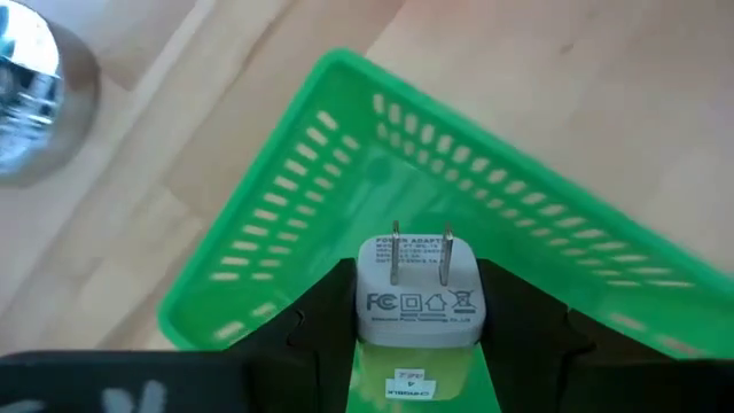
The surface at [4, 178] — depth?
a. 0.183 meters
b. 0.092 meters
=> a. 0.183 meters
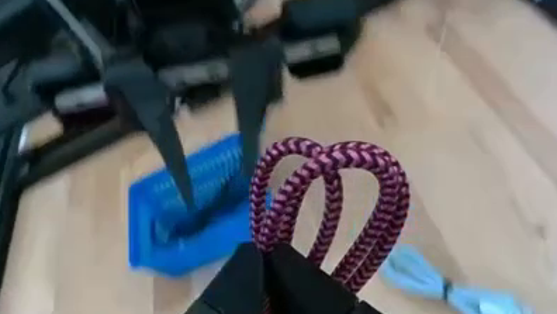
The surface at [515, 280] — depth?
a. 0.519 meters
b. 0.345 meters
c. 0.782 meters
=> b. 0.345 meters
